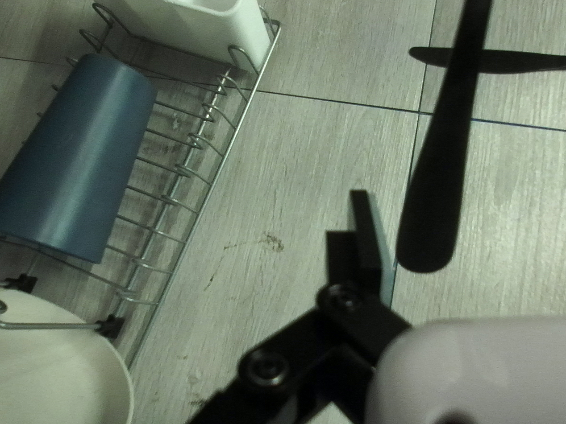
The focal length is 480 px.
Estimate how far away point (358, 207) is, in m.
0.13
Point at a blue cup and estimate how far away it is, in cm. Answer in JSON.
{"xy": [52, 205], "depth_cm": 33.0}
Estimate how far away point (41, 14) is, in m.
0.48
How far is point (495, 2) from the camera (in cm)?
42.6
